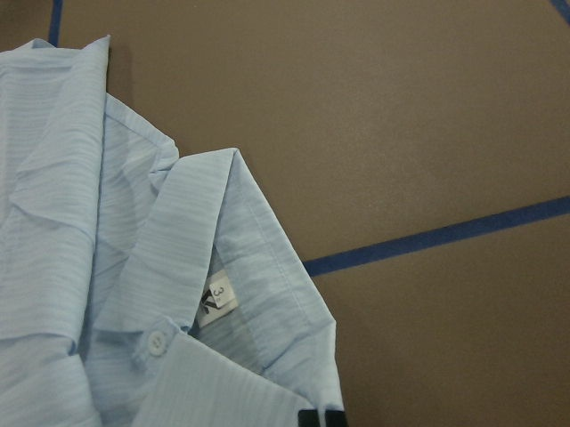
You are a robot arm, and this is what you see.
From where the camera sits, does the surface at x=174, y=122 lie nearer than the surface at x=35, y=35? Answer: yes
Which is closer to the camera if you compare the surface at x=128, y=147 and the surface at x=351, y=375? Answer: surface at x=351, y=375
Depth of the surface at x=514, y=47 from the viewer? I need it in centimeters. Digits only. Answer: 28.8
